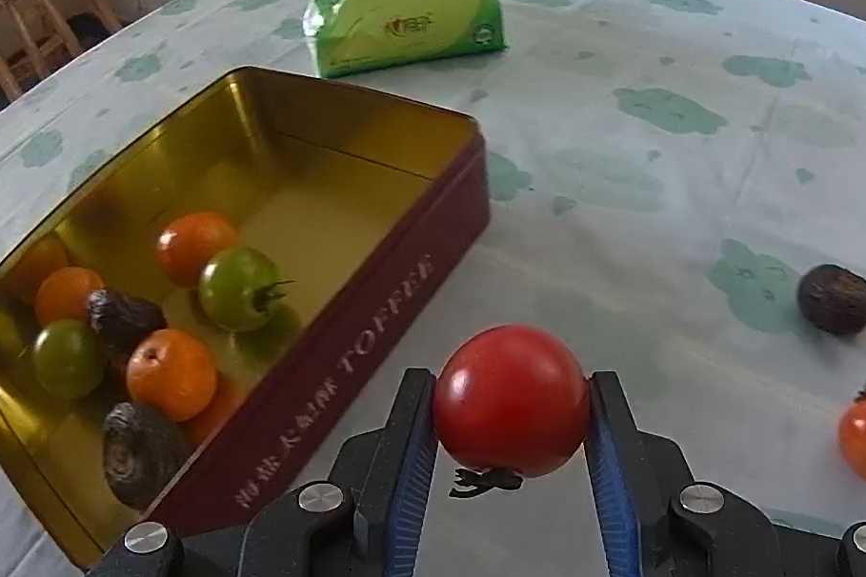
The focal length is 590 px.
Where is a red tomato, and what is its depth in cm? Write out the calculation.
Position in the image: (513, 395)
Endpoints: (436, 390), (589, 407)
Size in pixels = sqrt((589 - 436)**2 + (407 - 390)**2) = 154 px
Physical size ~ 2.9 cm
Depth = focal length * physical size / size in pixels = 590 * 2.9 / 154 = 11.1 cm
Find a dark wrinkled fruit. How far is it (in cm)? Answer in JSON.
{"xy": [835, 296], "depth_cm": 21.3}
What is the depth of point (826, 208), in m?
0.28
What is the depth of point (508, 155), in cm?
31.9
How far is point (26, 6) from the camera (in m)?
1.04
